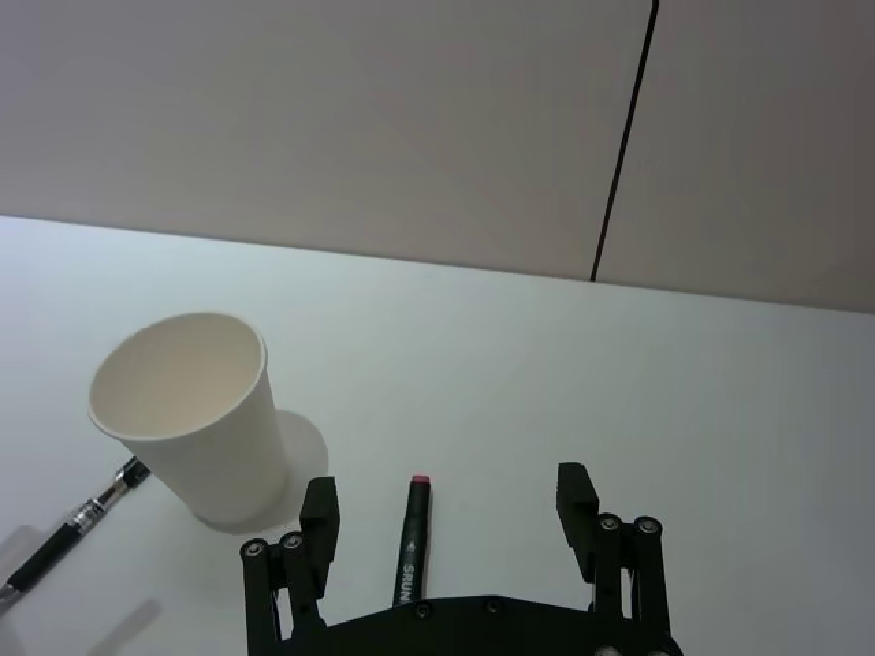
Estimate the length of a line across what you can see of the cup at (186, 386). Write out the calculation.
Physical size ≈ 12.5 cm
Opposite edges: (130, 337), (286, 476)
Size in the image = √((286 − 130)² + (476 − 337)²) = 209 px
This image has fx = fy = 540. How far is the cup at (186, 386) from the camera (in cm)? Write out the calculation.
Distance from the camera = focal length × physical size / size in the image = 540 × 12.5 / 209 = 32.3 cm
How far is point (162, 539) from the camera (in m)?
0.33
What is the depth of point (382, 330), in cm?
45.6
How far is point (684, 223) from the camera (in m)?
0.43
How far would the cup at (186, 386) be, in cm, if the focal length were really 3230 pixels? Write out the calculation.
Distance from the camera = focal length × physical size / size in the image = 3230 × 12.5 / 209 = 193.2 cm
